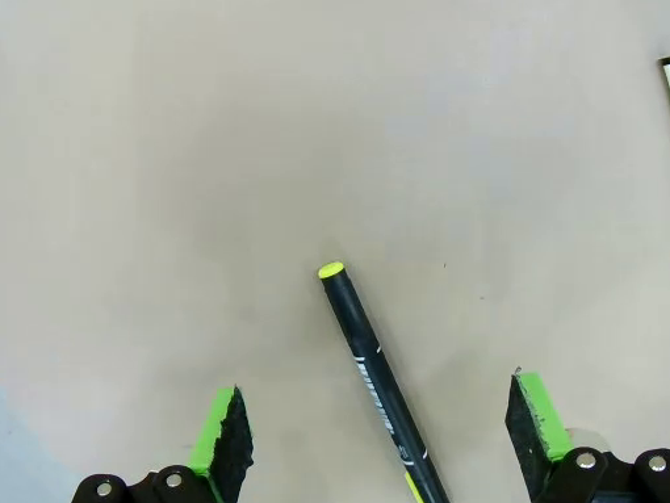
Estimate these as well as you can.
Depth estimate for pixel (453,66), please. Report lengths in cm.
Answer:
The depth is 14.9 centimetres.
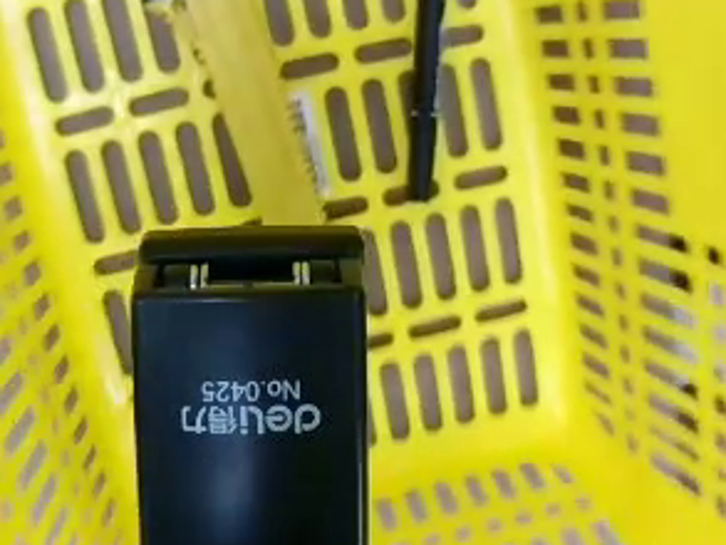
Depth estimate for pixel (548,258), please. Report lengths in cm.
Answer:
The depth is 35.1 centimetres.
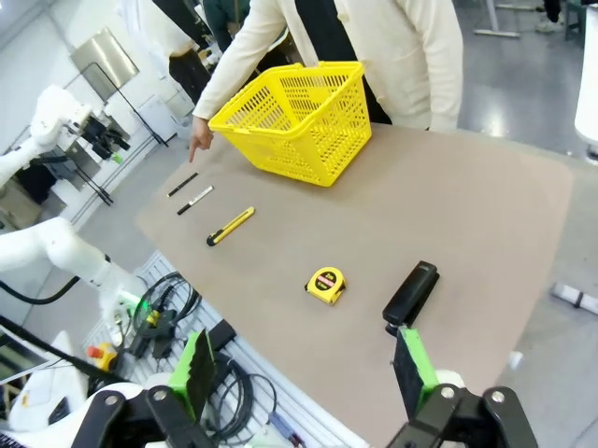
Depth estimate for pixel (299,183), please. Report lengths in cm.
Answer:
The depth is 81.0 centimetres.
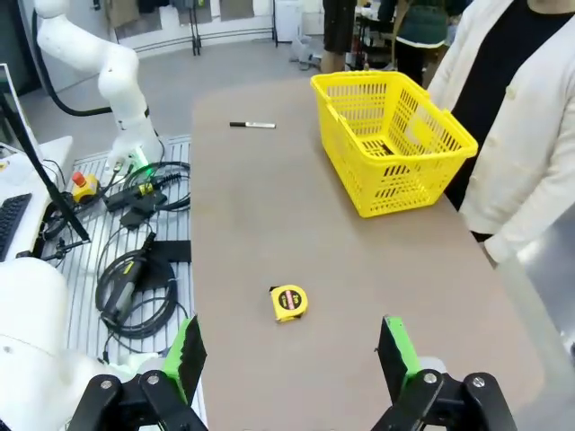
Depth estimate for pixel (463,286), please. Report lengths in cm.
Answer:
The depth is 56.3 centimetres.
